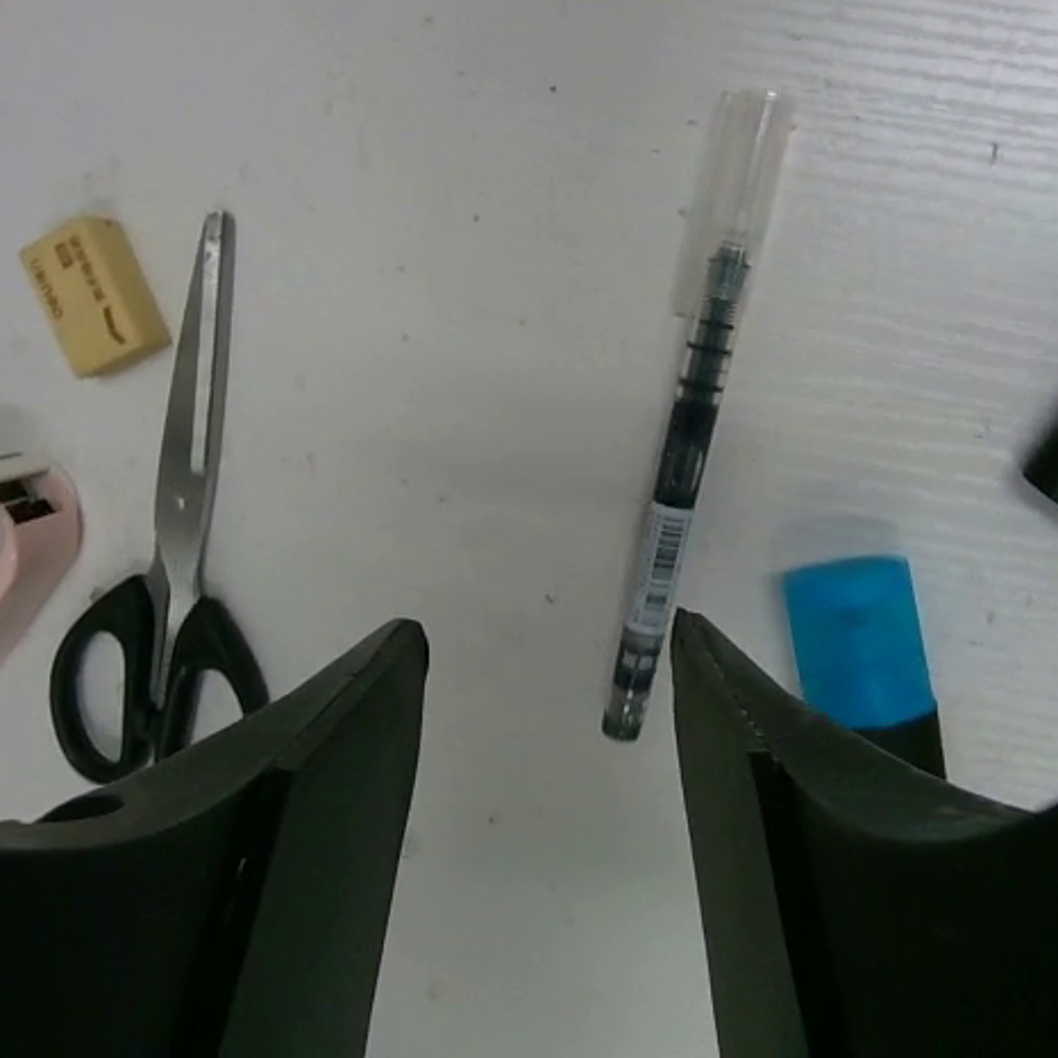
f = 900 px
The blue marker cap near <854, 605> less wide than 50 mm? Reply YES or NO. YES.
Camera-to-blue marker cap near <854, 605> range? 182 mm.
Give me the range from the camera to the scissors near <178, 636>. 232 mm.
